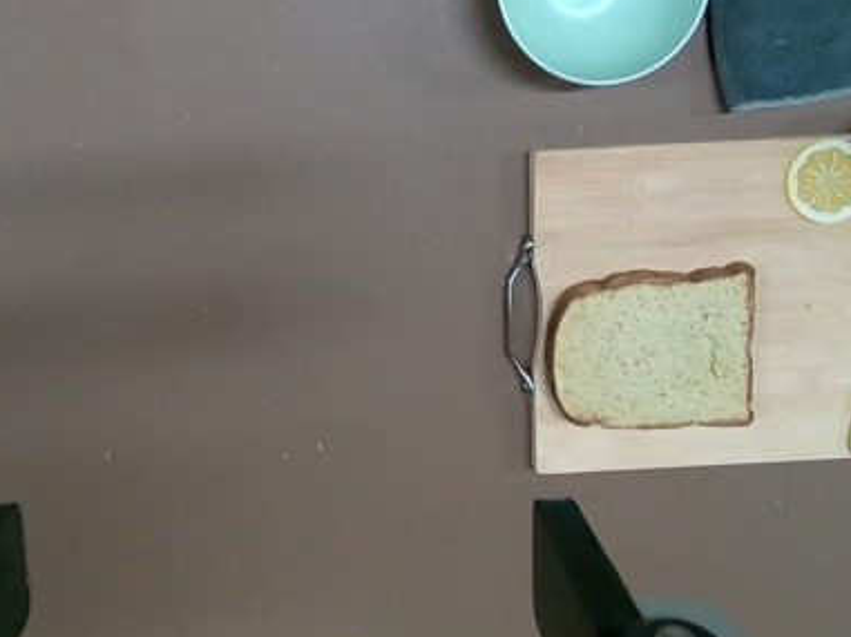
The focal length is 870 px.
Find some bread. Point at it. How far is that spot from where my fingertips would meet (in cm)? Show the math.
Where the fingertips would meet: pixel (280, 515), depth ≈ 16.4 cm
Bread: pixel (648, 343), depth ≈ 61.2 cm
Ahead = object depth - fingertip depth = 61.2 - 16.4 = 44.8 cm
Right of the fingertips ≈ 23.2 cm
Down from the fingertips ≈ 4.2 cm
Total distance = sqrt(ahead^2 + right^2 + down^2) = sqrt(44.8^2 + 23.2^2 + 4.2^2) = 50.6 cm
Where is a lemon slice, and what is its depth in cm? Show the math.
Location: (832, 175)
Edges: (829, 139), (829, 222)
Apparent size = 222 - 139 = 83 px
Actual size ≈ 5.8 cm
Depth = focal length * actual size / apparent size = 870 * 5.8 / 83 = 60.8 cm
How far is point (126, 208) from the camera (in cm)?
60.2
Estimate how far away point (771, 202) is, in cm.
59.5
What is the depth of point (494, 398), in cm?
62.8
